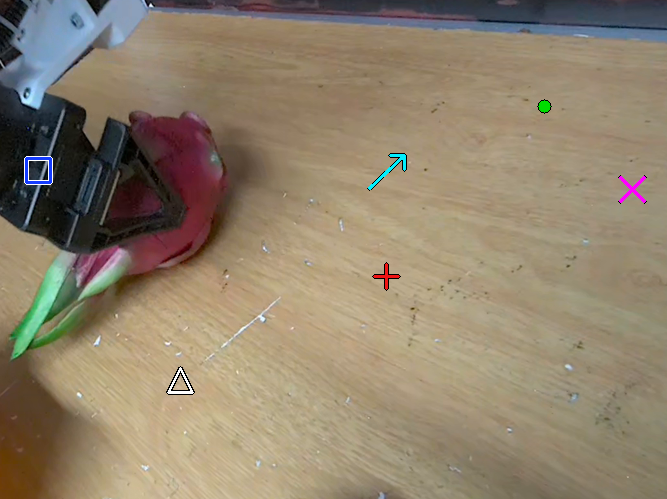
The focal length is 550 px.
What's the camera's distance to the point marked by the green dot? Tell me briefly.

It's 409 mm away.

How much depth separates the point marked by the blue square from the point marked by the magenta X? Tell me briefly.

It's 103 mm deeper.

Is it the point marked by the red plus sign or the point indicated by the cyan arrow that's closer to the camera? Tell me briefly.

Looks like the point marked by the red plus sign.

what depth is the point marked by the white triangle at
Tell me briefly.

It's about 308 mm away.

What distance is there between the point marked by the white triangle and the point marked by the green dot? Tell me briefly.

It comes to 282 mm.

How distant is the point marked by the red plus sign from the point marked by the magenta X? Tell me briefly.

It's about 130 mm.

